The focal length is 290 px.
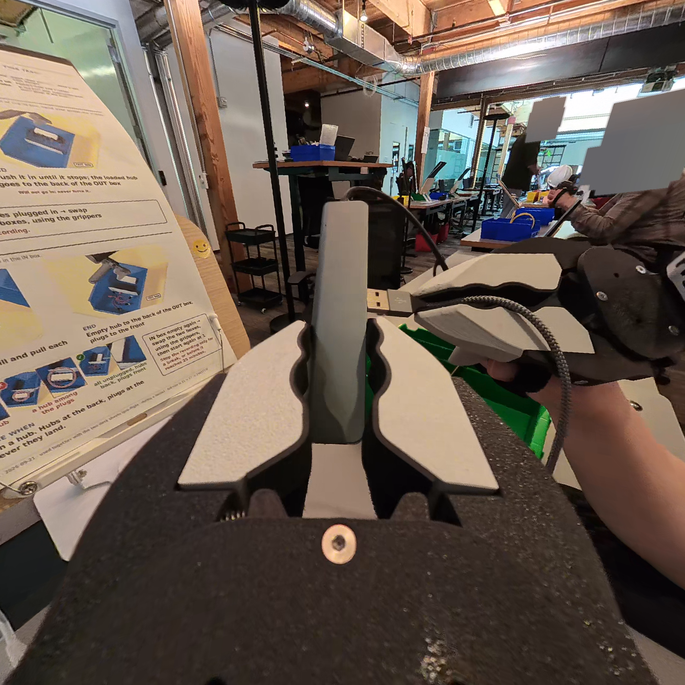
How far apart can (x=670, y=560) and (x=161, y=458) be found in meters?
0.426

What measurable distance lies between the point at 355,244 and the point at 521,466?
0.126 meters

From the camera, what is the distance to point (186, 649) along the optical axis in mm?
38

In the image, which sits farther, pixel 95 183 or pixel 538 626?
pixel 95 183

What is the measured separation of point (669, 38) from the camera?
12.383ft

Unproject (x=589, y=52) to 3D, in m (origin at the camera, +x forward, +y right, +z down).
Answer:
(4.174, 3.594, -4.205)

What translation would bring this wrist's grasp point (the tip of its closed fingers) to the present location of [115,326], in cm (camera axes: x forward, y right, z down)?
(17.2, -24.9, -0.9)

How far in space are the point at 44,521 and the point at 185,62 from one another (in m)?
3.144

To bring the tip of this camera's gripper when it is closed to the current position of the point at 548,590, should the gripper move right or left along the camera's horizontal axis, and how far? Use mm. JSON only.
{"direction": "right", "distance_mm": 33}

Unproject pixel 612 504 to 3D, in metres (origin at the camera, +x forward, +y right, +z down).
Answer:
(0.272, 0.256, 0.153)

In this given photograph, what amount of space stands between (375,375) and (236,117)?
590.8 centimetres

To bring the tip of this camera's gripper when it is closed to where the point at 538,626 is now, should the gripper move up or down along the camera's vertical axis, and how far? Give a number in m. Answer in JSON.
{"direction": "down", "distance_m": 0.049}

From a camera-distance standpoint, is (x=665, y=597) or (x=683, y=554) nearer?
(x=683, y=554)

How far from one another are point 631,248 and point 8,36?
21.989ft

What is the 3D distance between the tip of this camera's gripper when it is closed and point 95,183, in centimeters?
35.6

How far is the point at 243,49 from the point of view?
432.6cm

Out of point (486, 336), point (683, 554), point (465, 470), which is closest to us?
point (465, 470)

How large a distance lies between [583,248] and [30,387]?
45.9 cm

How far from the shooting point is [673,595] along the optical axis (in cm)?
27.8

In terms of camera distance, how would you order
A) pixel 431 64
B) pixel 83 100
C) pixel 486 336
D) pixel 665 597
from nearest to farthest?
pixel 486 336
pixel 665 597
pixel 83 100
pixel 431 64

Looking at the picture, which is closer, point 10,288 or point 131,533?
point 131,533

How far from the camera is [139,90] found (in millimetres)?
3022

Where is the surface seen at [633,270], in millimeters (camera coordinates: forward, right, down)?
(171, 173, -43)

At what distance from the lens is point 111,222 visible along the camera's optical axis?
0.317 meters

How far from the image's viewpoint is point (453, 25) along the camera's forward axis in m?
4.649

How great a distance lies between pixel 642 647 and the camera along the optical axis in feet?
0.860

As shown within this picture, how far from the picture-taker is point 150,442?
0.230 feet
